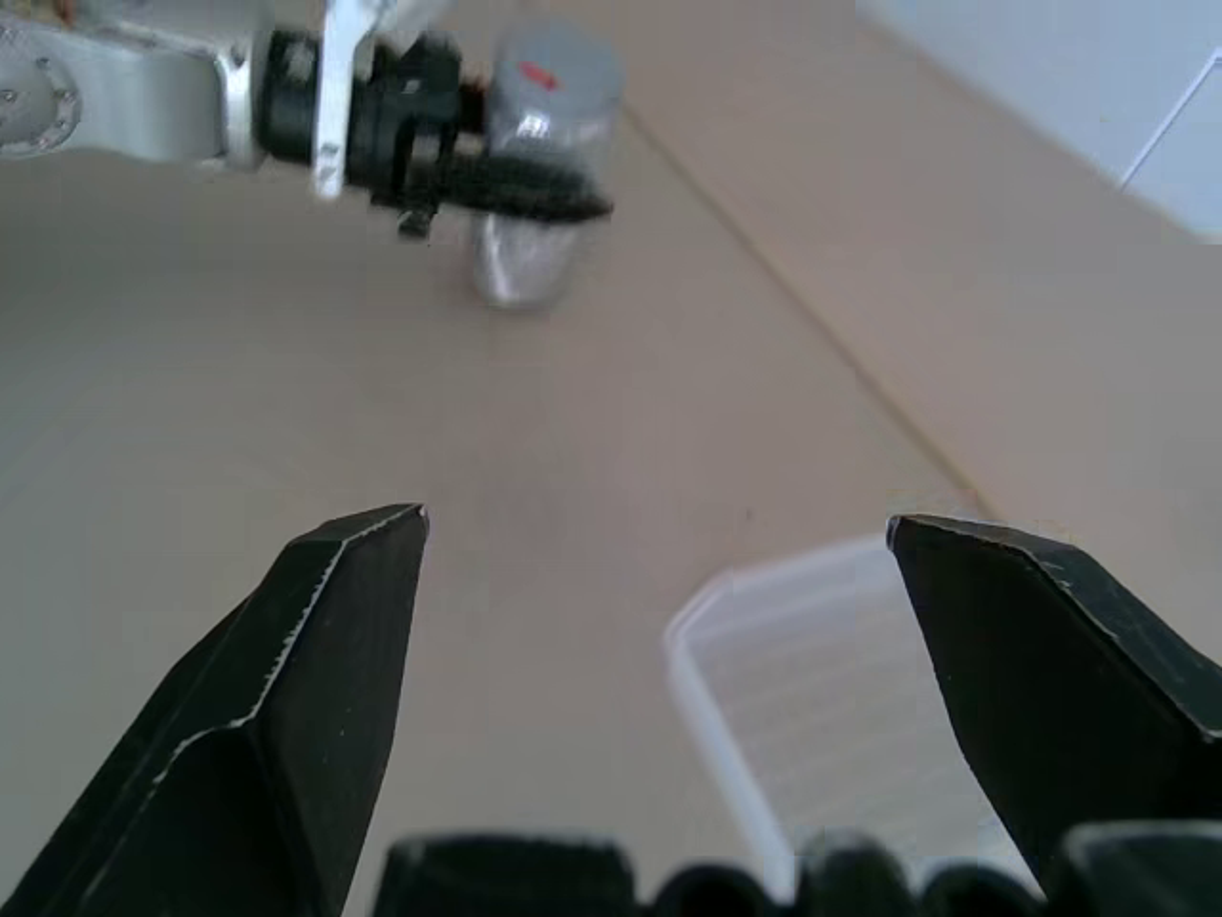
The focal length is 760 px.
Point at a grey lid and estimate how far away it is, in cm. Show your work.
Position in the image: (554, 67)
Opposite edges: (498, 51), (624, 84)
Size in pixels = sqrt((624 - 498)**2 + (84 - 51)**2) = 130 px
Real size ~ 5.2 cm
Distance = focal length * real size / size in pixels = 760 * 5.2 / 130 = 30.4 cm
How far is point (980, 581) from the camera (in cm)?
8.2
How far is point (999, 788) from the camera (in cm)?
7.9
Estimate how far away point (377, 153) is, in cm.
27.2
